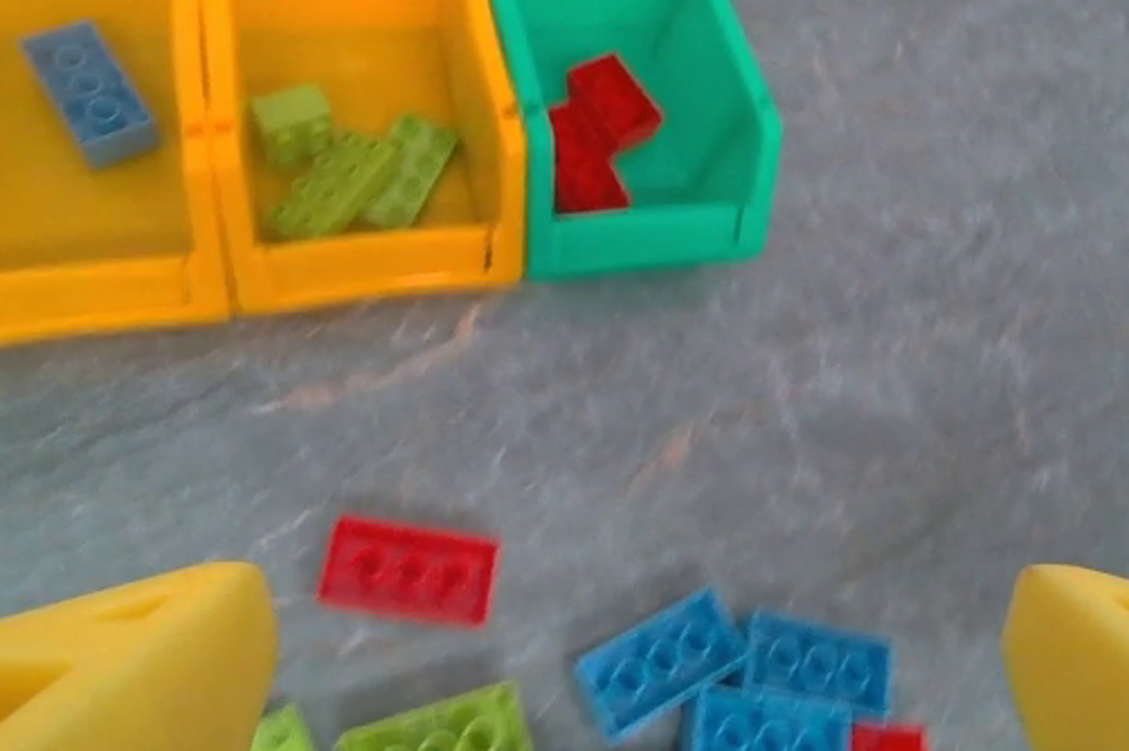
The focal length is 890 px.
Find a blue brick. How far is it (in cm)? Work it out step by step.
Location: (88, 93)
Edge pixels: (56, 30), (130, 156)
Apparent size = √((130 - 56)² + (156 - 30)²) = 146 px
Actual size ≈ 6.8 cm
Depth = focal length · actual size / apparent size = 890 · 6.8 / 146 = 41.5 cm
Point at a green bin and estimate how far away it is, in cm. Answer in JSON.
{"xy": [648, 232], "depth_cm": 41.1}
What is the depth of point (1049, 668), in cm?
8.5
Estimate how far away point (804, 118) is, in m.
0.527
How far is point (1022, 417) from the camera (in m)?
0.473
